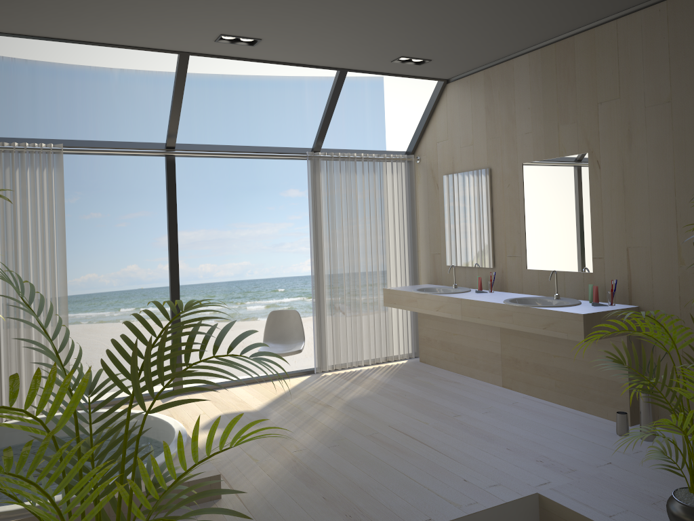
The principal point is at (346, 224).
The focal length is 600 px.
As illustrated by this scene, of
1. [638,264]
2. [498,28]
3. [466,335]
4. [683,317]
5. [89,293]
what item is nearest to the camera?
[683,317]

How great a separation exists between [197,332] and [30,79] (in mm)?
14372

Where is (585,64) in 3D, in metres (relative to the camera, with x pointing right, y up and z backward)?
(1.72, 1.16, -4.33)

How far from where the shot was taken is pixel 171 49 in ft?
14.7

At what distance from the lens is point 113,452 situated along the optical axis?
3.75 m

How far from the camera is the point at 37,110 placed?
544 inches

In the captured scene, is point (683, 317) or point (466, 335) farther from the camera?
point (466, 335)

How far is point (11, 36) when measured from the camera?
4.03m

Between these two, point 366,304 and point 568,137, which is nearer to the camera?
point 568,137

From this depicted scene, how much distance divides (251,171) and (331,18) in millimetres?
12014

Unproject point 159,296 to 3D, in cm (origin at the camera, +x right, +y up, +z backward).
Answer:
(-467, -179, -1497)

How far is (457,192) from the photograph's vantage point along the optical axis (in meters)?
5.62

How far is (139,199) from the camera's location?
14.8 m

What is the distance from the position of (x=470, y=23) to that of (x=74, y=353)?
13.1m

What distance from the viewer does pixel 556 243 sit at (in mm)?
4620

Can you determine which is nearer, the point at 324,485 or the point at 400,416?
the point at 324,485

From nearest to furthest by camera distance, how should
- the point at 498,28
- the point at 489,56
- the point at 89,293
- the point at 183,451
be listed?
the point at 183,451
the point at 498,28
the point at 489,56
the point at 89,293

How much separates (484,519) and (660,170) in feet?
7.93

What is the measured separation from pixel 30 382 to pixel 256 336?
11319 millimetres

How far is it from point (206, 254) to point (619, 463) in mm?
13104

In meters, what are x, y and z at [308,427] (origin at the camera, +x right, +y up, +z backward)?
(-0.26, -1.40, -4.14)

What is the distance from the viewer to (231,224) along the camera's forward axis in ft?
51.1

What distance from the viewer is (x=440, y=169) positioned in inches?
232
